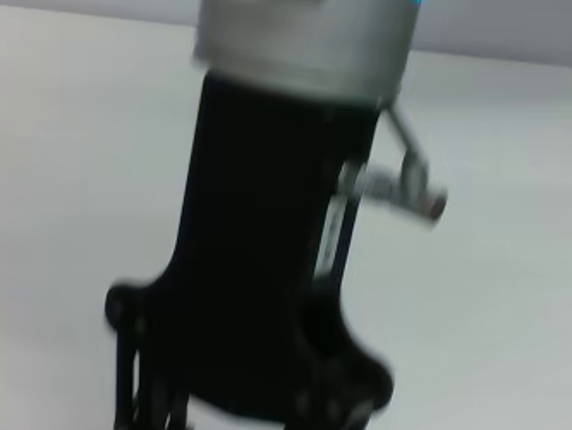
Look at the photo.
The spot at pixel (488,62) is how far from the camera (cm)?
Estimated at 82 centimeters.
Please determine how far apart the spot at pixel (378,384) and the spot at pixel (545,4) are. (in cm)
It's about 61 centimeters.
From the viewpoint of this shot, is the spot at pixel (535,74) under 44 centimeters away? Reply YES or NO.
NO
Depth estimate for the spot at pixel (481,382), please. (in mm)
It's about 447 millimeters away.
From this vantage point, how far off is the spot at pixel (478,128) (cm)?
That's 70 centimeters.
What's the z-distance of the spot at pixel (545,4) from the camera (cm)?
That's 83 centimeters.
